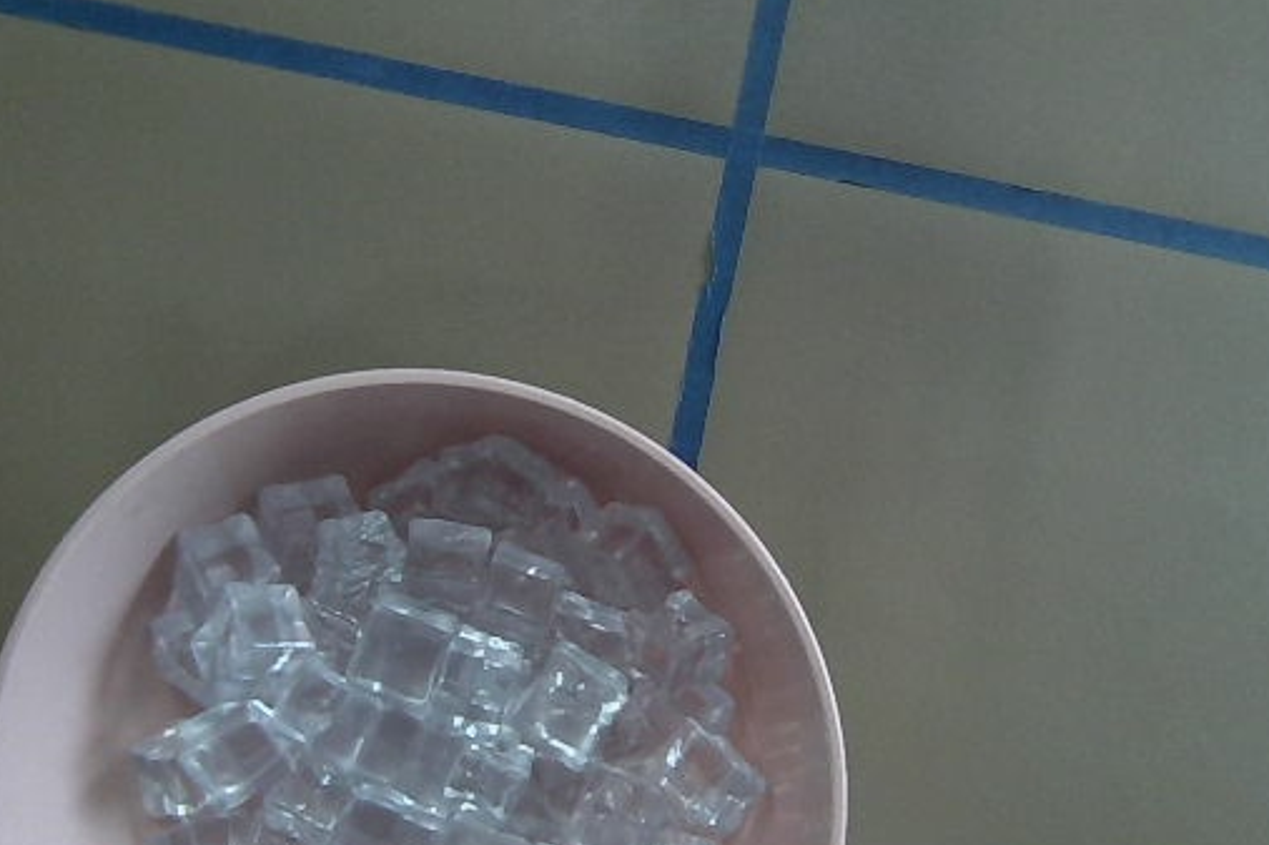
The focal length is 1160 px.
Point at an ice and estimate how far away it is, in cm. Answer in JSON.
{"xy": [294, 510], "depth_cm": 31.4}
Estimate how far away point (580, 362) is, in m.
0.367
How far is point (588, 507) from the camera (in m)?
0.321
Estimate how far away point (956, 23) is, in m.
0.370
